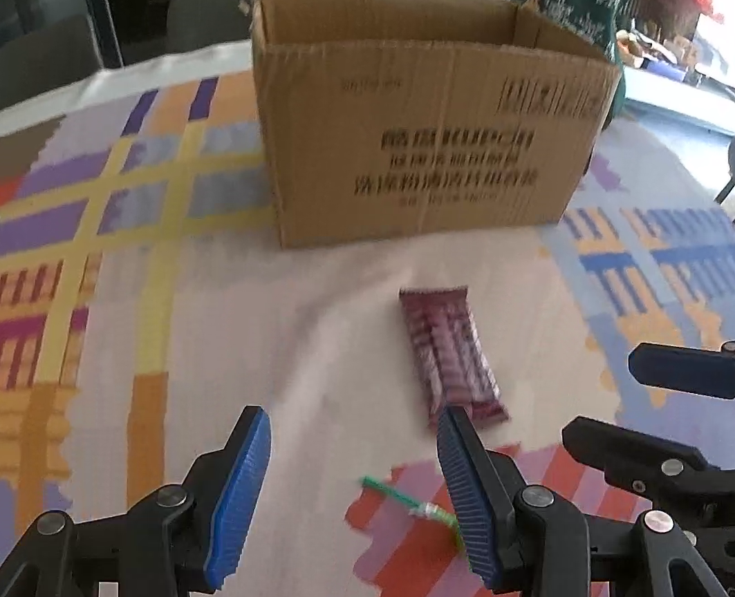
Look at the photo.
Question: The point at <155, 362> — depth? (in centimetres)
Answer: 24.2

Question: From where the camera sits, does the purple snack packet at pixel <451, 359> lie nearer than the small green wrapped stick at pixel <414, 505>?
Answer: No

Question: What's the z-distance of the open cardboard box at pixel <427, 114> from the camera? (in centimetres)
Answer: 22.8

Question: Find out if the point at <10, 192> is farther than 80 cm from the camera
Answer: No

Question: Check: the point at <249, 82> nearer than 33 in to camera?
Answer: Yes

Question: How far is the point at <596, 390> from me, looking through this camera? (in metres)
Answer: 0.242

